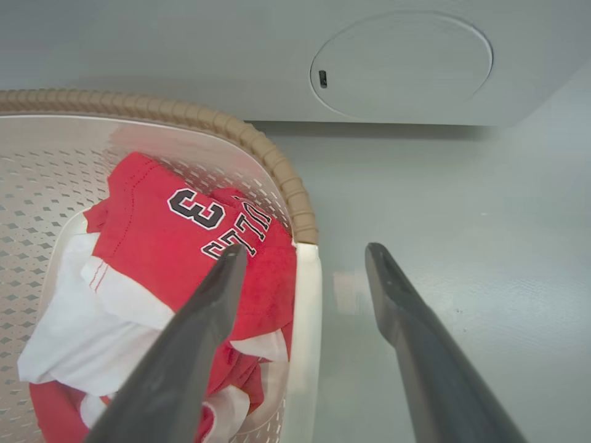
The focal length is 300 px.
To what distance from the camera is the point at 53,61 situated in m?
0.252

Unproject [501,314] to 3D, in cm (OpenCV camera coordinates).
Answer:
(15.3, 6.9, 21.0)

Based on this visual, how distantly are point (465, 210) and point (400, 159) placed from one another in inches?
2.53

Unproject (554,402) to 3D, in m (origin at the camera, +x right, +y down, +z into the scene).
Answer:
(0.182, 0.127, 0.187)

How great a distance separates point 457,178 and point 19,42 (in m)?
0.344

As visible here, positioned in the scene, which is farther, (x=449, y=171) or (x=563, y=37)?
(x=449, y=171)

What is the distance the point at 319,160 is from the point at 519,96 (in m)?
0.161

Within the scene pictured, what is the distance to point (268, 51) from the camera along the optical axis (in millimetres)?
215

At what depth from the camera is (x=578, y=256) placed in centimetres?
20.1

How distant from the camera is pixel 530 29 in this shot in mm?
170

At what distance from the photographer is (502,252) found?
8.58 inches

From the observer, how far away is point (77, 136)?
0.208 m

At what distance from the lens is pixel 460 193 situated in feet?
0.753

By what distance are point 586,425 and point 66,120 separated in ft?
1.309

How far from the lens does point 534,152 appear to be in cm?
22.1

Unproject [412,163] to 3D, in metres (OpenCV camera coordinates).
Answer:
(0.094, -0.046, 0.243)

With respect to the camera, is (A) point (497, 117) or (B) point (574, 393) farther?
(A) point (497, 117)

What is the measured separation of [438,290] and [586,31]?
18.3 cm

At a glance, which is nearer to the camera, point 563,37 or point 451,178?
point 563,37

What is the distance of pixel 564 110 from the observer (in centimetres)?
22.4

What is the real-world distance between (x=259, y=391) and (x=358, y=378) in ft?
0.227
